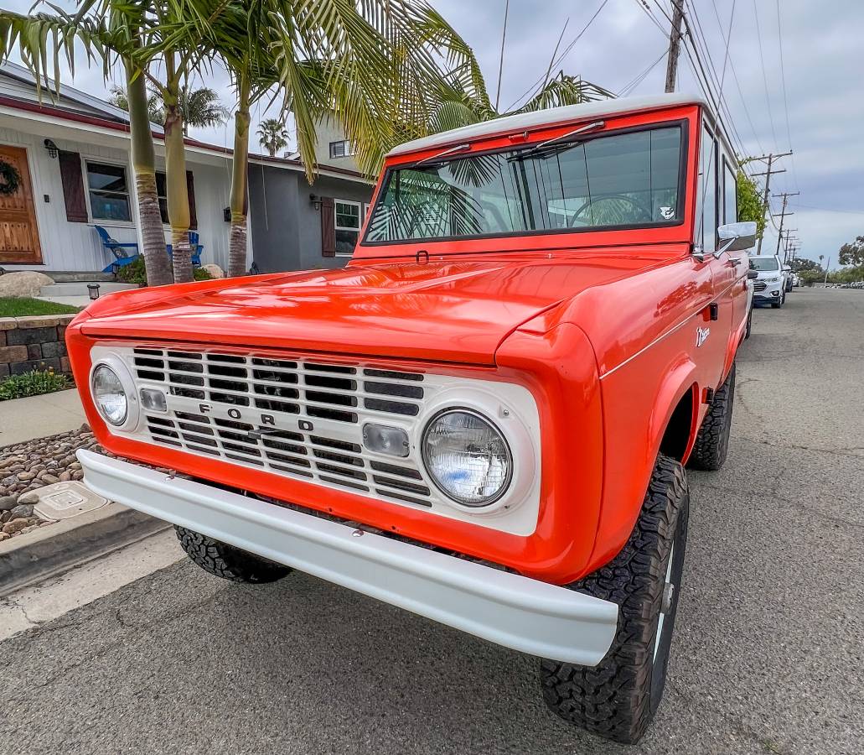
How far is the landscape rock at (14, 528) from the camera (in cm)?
277.3
